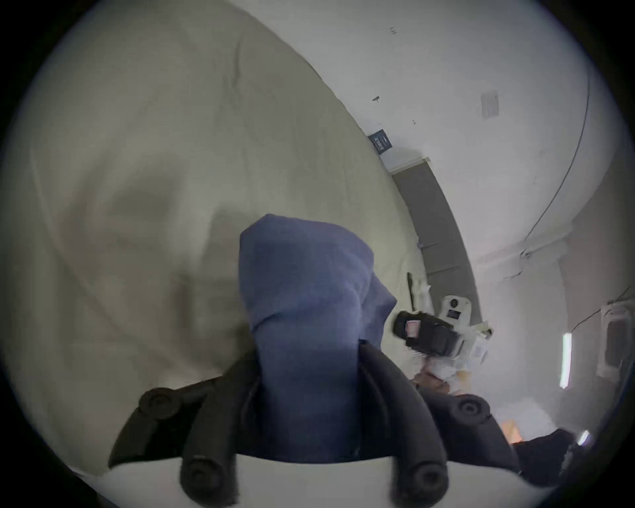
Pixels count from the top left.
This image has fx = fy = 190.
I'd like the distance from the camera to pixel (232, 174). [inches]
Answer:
approx. 5.7 in
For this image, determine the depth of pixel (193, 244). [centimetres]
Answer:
approx. 10.8 cm
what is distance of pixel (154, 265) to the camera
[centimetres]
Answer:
approx. 8.3 cm
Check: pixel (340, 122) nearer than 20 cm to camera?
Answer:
no
